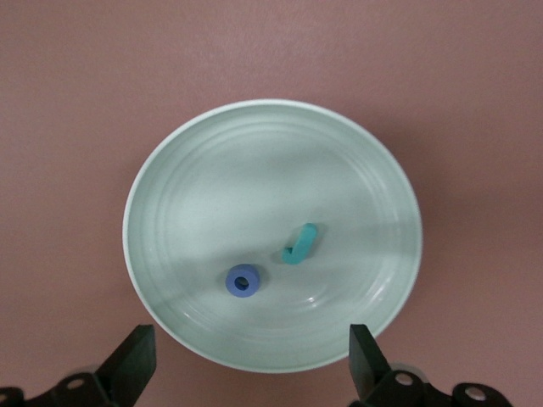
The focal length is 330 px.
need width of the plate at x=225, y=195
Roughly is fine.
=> 192 millimetres
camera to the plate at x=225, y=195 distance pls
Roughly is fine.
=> 227 millimetres
